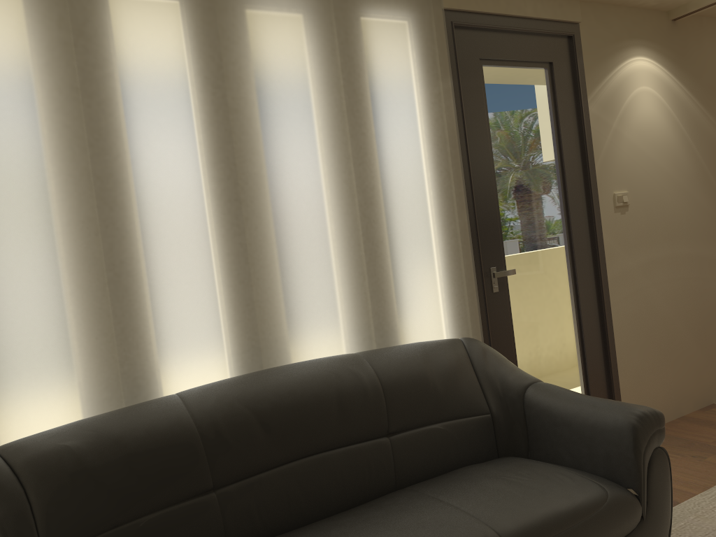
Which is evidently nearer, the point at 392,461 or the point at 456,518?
the point at 456,518

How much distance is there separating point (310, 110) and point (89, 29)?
904mm

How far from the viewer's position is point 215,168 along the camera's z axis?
2471 millimetres

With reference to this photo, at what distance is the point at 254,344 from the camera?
253 cm

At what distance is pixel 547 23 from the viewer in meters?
3.47

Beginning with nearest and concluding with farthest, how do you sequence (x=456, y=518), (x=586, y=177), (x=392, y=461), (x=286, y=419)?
1. (x=456, y=518)
2. (x=286, y=419)
3. (x=392, y=461)
4. (x=586, y=177)

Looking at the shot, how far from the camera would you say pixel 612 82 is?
3.73 meters

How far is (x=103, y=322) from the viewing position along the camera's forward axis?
224 centimetres

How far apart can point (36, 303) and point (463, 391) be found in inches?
64.6

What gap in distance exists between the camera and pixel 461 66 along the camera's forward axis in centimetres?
318

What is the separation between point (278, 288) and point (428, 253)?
2.60 ft

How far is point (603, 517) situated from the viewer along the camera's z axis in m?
2.01

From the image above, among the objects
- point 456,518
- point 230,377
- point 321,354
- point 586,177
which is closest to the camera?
point 456,518

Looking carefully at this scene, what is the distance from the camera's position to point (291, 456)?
2138 millimetres

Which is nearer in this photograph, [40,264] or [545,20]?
[40,264]

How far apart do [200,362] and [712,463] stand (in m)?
2.64

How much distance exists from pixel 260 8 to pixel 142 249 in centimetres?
112

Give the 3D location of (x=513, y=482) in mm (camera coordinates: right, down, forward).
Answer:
(538, 741, 2143)

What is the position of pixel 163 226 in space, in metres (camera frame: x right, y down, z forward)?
(-0.74, -0.16, 2.36)

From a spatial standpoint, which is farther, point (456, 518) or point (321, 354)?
point (321, 354)

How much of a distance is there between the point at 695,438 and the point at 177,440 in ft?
9.87

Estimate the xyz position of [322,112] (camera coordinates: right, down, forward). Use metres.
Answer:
(-0.15, -0.69, 2.72)

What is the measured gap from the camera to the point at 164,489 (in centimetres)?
192
